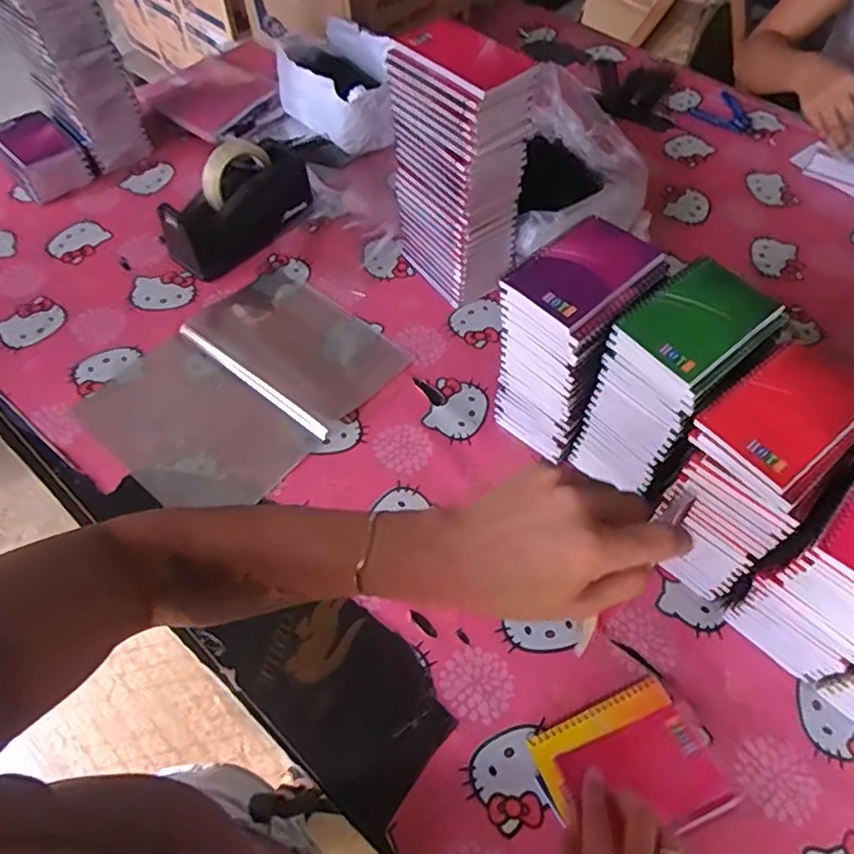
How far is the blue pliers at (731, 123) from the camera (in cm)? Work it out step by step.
Edge pixels: (690, 108), (754, 134)
Physical span parallel to the image plane ≈ 11.9 cm
Span in pixels = √((754 - 690)² + (134 - 108)²) = 69 px
Focal length ≈ 640 px
Depth = focal length × physical span / span in pixels = 640 × 11.9 / 69 = 110.4 cm
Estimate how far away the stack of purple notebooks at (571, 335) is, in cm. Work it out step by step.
Edge pixels: (614, 225), (502, 429)
Physical span parallel to the image plane ≈ 23.4 cm
Span in pixels = √((614 - 502)² + (429 - 225)²) = 233 px
Depth = focal length × physical span / span in pixels = 640 × 23.4 / 233 = 64.3 cm
